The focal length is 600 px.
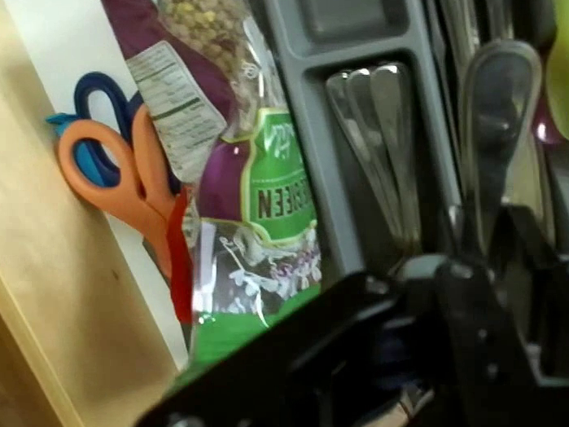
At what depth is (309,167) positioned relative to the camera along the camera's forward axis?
317mm

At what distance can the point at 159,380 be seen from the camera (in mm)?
407

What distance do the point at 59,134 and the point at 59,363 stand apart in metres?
0.130

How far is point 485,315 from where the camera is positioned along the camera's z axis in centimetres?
10.1

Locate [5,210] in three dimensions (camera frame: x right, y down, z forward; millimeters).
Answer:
(-139, -2, 327)

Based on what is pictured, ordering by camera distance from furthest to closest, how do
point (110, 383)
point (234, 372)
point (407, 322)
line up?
point (110, 383)
point (407, 322)
point (234, 372)

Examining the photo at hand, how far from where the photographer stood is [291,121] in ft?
0.999

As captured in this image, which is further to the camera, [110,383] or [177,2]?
[110,383]

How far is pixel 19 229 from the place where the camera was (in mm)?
332

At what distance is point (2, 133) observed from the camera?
339 mm

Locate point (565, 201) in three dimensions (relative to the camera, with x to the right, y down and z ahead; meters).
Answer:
(0.151, -0.006, 0.304)

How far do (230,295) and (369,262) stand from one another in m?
0.109

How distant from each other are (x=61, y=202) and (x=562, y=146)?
0.283 meters

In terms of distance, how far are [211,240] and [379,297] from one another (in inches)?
6.78

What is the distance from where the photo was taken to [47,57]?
1.204ft

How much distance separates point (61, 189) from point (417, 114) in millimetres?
209

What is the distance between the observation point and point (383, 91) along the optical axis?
1.025 feet

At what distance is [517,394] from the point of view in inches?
3.19

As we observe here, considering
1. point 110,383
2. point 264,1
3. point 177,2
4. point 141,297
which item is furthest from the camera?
point 141,297

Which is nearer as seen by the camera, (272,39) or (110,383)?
(272,39)

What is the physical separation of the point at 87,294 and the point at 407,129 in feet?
0.673

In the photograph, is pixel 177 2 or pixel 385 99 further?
pixel 385 99

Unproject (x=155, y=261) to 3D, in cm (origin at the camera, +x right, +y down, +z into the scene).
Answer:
(-8.0, 3.0, 39.6)
